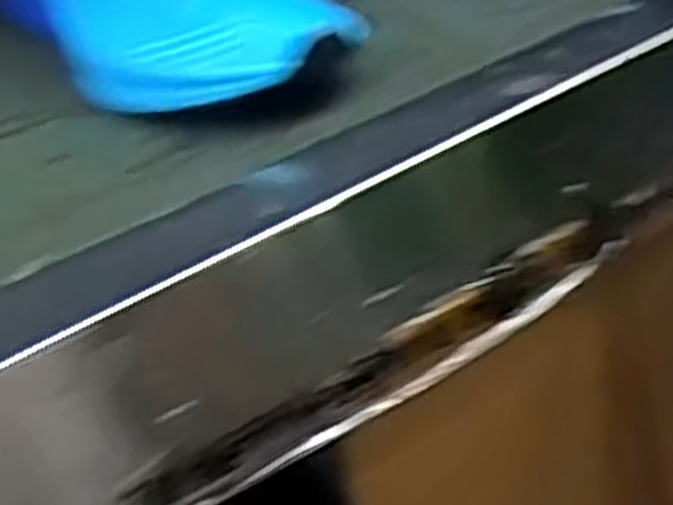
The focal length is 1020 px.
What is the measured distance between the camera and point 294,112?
43.6 centimetres

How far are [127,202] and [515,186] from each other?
446 millimetres

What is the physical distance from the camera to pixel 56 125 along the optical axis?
17.81 inches

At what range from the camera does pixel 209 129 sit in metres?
0.427

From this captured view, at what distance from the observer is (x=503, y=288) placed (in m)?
0.442

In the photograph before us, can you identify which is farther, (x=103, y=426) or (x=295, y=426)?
(x=103, y=426)

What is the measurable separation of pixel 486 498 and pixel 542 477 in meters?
0.045

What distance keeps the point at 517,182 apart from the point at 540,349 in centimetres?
14.0

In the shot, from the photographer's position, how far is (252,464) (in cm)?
39.5

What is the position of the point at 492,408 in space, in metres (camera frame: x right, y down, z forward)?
(0.115, 0.115, 0.731)

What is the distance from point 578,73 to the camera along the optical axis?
16.72 inches

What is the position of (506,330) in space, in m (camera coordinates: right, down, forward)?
(0.077, 0.035, 0.451)

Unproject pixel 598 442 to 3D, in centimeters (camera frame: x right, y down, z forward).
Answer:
(18.9, 13.7, 71.0)

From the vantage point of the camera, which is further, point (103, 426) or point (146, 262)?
point (103, 426)

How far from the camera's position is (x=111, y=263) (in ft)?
1.185

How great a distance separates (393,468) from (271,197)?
1.318ft

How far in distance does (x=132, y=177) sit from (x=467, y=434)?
405mm

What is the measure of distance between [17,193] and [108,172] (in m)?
0.035

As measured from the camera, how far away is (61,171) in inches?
16.56

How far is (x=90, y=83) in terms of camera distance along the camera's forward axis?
1.477 feet

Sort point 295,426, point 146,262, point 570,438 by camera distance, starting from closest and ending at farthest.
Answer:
point 146,262 → point 295,426 → point 570,438

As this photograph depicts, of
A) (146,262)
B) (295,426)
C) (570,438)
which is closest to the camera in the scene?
(146,262)
